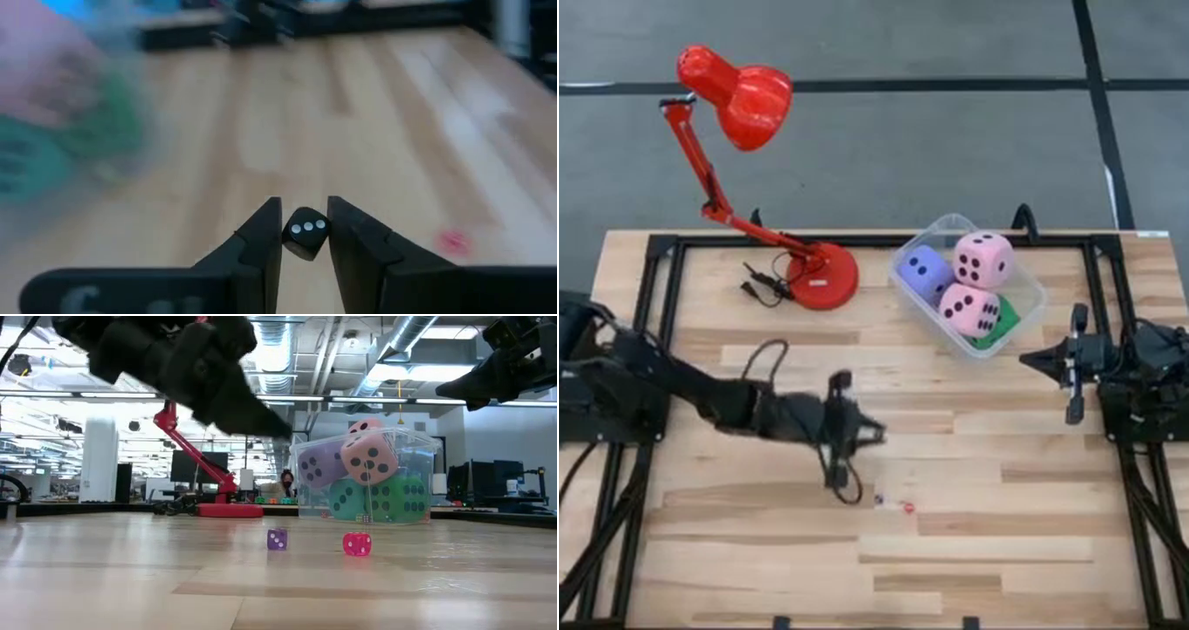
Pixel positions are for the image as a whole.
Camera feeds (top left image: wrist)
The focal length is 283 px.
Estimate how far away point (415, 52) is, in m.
0.404
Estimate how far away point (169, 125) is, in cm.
33.5
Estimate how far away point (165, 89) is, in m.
0.392
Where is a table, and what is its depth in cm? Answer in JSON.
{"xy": [383, 131], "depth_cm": 29.8}
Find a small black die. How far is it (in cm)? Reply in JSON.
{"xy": [306, 234], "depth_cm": 9.9}
